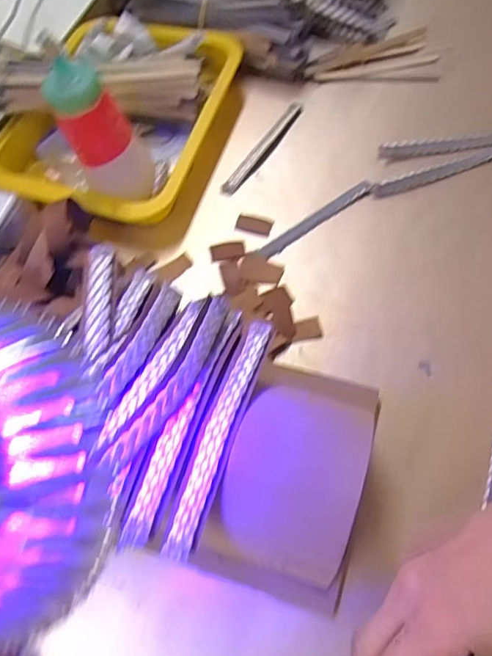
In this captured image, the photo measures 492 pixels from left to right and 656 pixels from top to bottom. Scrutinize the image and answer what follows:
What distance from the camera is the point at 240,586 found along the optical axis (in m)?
0.348

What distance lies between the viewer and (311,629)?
1.107 feet

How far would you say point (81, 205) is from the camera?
45.1 centimetres

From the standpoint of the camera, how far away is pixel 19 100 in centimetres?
47.3

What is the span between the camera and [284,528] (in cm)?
28.2

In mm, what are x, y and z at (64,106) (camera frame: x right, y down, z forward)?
(-141, -172, 396)

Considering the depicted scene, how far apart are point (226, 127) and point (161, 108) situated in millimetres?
95

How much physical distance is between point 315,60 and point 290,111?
7.2cm

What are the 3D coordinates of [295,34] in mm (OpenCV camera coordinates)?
(52, -305, 530)

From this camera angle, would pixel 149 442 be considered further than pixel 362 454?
No

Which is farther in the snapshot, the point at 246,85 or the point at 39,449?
the point at 246,85

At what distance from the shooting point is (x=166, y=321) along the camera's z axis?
0.304 metres

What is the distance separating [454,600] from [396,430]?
0.555 ft

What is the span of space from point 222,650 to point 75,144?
15.47 inches

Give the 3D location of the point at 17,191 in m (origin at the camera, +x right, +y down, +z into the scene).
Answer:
(-0.209, -0.125, 0.465)

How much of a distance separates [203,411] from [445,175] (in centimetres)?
35.6

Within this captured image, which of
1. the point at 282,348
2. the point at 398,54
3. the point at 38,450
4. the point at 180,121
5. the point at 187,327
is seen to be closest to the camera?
the point at 38,450

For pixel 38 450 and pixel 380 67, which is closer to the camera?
pixel 38 450

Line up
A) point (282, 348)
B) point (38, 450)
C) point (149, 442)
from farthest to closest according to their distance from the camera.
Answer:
point (282, 348) → point (149, 442) → point (38, 450)

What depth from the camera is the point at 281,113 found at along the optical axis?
1.852ft

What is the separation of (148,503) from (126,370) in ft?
0.230

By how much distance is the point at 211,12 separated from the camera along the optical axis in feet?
1.785

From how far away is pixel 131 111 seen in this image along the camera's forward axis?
20.03 inches
